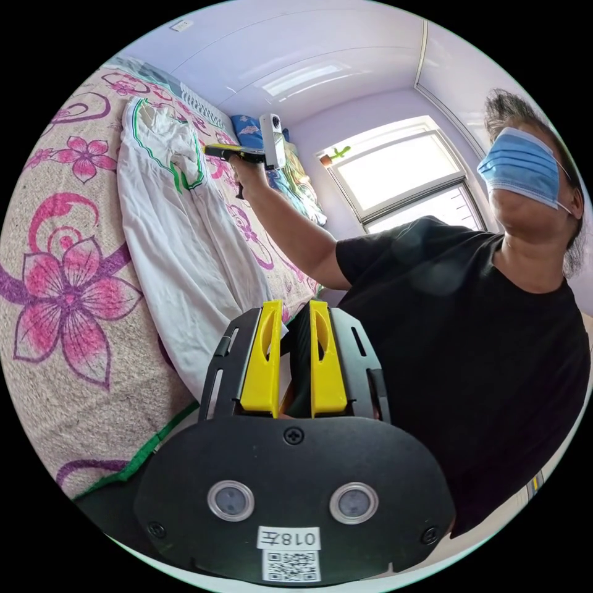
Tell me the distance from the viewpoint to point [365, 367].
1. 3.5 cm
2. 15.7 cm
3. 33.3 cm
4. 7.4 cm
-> 4.
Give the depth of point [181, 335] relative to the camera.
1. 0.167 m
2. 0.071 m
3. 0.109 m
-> 1.
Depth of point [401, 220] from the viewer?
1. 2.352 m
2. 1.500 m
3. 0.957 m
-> 2.
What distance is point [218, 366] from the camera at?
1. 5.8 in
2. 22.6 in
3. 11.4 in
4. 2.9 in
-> 4.
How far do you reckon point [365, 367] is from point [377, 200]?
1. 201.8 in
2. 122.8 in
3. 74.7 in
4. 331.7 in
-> 3.
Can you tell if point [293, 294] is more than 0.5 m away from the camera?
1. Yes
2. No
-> 1.
